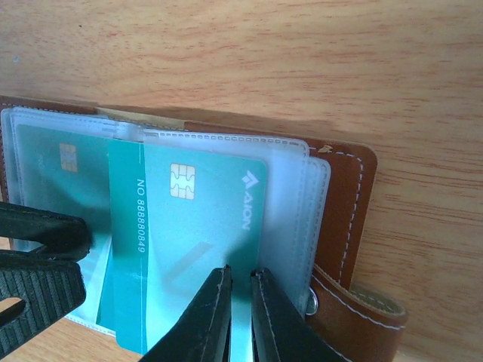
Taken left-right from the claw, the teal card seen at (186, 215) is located 1.7 cm to the left.
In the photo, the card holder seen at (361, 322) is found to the right of the gripper.
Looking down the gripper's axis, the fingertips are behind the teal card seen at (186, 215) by 0.9 cm.
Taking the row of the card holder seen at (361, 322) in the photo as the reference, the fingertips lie above it.
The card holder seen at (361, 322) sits 7.9 cm from the camera.
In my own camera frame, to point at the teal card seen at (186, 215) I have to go up.
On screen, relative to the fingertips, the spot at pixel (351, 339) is lower.
